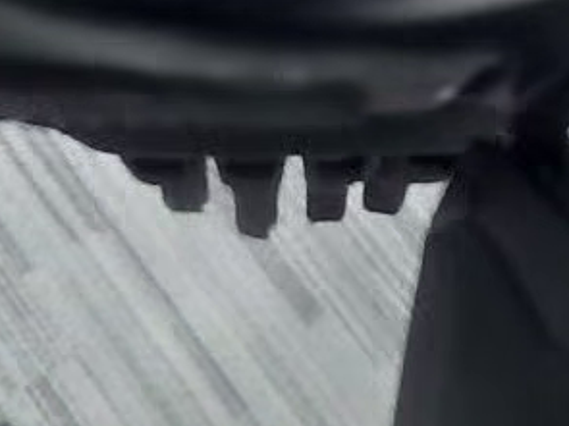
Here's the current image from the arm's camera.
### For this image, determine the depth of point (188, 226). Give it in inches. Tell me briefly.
The distance between the lens and point (188, 226) is 24.4 in.

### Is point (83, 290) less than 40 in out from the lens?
yes

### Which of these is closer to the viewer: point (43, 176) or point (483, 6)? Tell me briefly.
The nearer to the camera, of point (43, 176) and point (483, 6), is point (483, 6).

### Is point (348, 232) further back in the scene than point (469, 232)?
yes

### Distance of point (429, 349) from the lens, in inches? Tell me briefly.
The range from the camera to point (429, 349) is 2.3 in.

